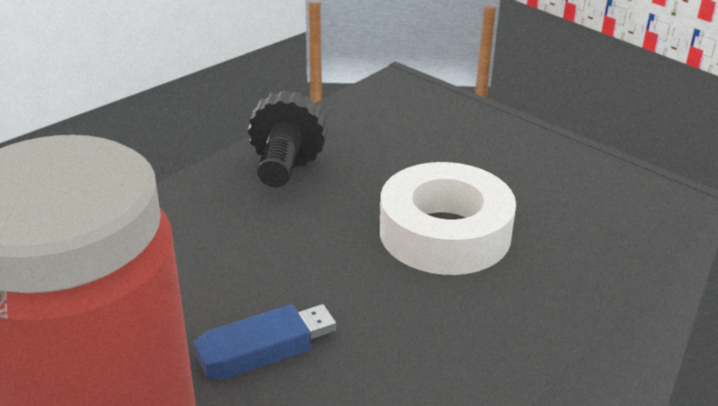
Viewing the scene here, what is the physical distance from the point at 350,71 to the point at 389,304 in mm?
1688

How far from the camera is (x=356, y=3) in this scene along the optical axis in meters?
1.92

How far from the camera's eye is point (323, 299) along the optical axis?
0.37m

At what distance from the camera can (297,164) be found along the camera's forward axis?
17.50 inches

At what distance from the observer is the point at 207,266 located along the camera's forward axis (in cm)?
38.3

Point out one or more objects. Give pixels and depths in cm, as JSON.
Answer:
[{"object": "bolt", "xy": [285, 134], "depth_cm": 42.1}]

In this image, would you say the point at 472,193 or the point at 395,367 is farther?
the point at 472,193

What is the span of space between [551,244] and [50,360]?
9.40 inches

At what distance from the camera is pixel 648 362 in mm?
431

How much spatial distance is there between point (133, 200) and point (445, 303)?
0.17m

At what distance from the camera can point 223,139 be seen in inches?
119.01

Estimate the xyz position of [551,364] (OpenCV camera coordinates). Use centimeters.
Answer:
(7.3, 6.2, 33.7)

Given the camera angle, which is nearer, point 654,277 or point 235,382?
point 235,382

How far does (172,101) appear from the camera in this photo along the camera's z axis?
323.6 cm

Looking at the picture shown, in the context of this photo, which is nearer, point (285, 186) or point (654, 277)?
point (654, 277)

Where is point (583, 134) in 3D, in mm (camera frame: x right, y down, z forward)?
(782, -240, 3084)

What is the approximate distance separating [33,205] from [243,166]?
22.5cm

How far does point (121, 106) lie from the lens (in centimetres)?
320.1
